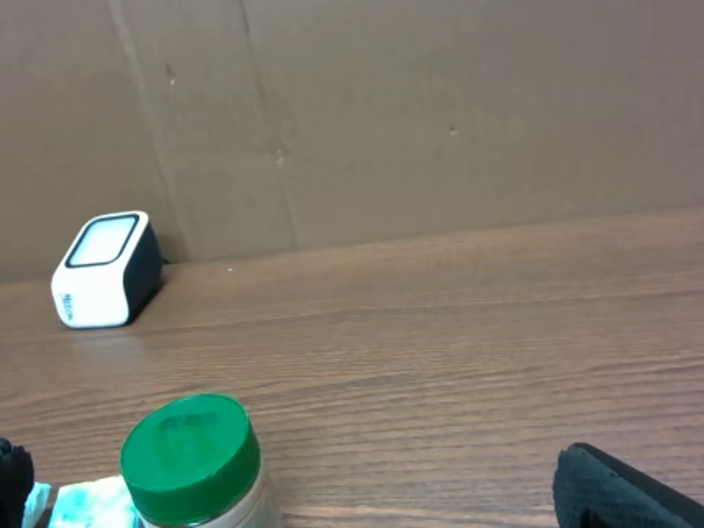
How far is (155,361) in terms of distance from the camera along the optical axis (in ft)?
1.563

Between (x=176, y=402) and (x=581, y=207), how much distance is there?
1.594 feet

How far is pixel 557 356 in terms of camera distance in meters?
0.398

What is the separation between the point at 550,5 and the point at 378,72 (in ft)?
0.551

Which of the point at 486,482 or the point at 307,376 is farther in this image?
the point at 307,376

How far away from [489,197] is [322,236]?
19.7 centimetres

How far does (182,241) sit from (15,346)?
23.0 centimetres

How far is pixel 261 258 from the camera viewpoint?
65.1cm

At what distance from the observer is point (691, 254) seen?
19.57 inches

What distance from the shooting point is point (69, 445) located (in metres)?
0.388

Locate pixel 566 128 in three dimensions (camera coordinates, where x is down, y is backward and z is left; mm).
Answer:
(-137, -563, -216)

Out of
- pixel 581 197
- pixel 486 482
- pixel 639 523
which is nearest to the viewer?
pixel 639 523

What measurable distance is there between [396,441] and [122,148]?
0.489 meters

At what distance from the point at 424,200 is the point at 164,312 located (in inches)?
12.37

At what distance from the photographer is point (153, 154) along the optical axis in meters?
0.626

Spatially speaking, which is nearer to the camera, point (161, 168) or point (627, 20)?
point (627, 20)

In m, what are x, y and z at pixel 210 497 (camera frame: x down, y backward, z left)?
(0.105, -0.231, 0.063)

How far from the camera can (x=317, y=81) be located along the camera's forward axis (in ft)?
1.858

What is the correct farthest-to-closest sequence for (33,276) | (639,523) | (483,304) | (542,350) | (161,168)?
(33,276), (161,168), (483,304), (542,350), (639,523)

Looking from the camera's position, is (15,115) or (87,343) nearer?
(87,343)

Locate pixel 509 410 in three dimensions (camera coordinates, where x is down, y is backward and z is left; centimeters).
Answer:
(9.6, -35.7, -10.2)

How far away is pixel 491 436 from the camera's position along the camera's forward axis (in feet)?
1.110

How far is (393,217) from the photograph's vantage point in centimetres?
62.7
